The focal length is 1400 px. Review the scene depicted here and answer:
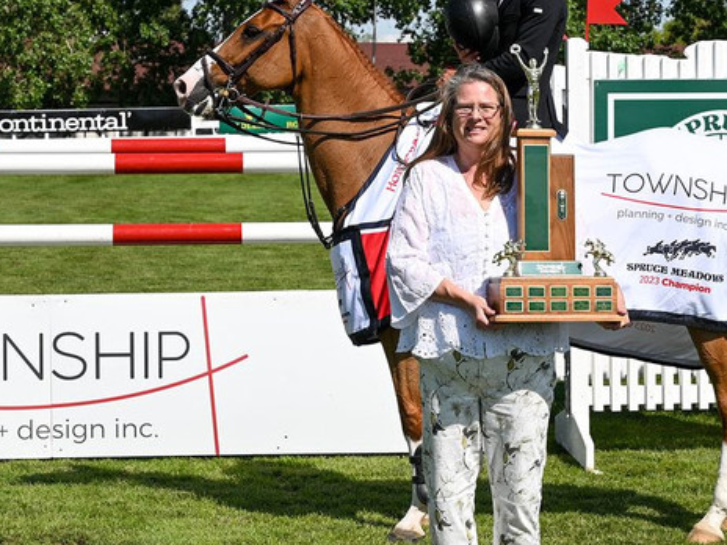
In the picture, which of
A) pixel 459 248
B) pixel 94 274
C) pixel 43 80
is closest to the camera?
pixel 459 248

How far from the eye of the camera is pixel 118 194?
2207 cm

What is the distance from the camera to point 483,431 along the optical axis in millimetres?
3910

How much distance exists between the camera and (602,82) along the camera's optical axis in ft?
22.2

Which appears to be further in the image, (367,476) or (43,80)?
(43,80)

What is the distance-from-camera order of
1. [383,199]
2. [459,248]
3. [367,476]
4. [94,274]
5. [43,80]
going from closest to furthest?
[459,248] < [383,199] < [367,476] < [94,274] < [43,80]

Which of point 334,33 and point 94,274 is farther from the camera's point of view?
point 94,274

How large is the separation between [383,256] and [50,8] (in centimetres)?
4526

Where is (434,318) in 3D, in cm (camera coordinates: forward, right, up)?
(378, 19, -12)

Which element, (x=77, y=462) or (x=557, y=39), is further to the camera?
(x=77, y=462)

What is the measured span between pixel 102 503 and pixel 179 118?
28.5 m

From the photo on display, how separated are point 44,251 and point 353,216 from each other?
1012cm

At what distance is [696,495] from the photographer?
6.03 meters

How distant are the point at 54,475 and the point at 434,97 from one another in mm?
2455

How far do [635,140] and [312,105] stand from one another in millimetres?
1285

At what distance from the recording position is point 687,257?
540cm

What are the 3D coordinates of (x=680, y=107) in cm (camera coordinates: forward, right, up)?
(674, 151, 79)

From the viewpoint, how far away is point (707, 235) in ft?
17.8

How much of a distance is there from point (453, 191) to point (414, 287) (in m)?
0.29

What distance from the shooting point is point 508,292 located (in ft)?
12.0

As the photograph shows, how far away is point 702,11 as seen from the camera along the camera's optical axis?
50.9 m

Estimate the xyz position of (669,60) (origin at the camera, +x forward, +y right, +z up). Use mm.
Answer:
(6753, 1462, 1014)

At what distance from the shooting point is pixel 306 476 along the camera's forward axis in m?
6.36
